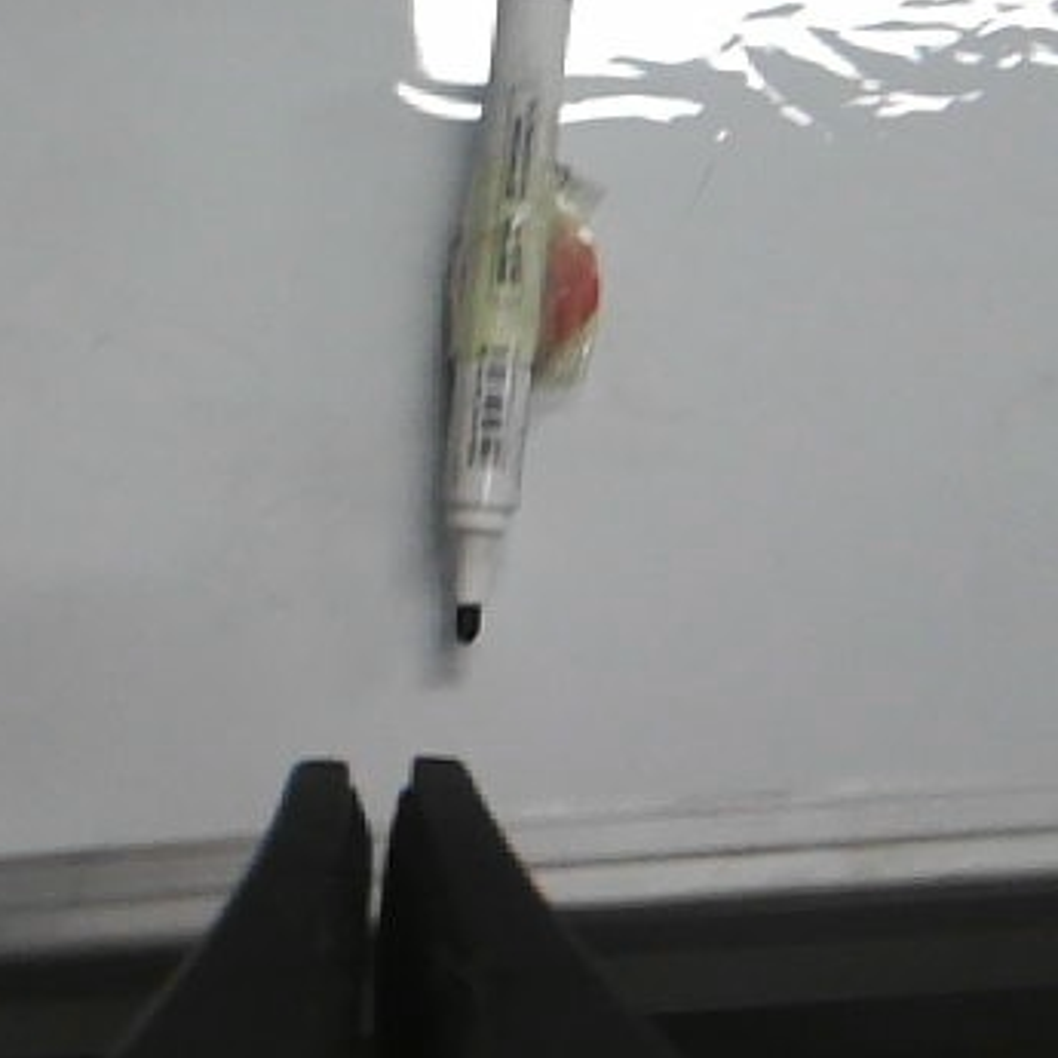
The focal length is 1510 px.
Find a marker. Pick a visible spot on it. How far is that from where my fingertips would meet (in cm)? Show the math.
Where the fingertips would meet: pixel (370, 868), depth ≈ 11.6 cm
Marker: pixel (513, 179), depth ≈ 29.1 cm
Ahead = object depth - fingertip depth = 29.1 - 11.6 = 17.5 cm
Right of the fingertips ≈ 2.7 cm
Down from the fingertips ≈ -8.3 cm
Total distance = sqrt(ahead^2 + right^2 + down^2) = sqrt(17.5^2 + 2.7^2 + (-8.3)^2) = 19.6 cm
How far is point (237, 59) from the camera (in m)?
0.323
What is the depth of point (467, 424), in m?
0.286
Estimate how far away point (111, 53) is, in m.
0.322
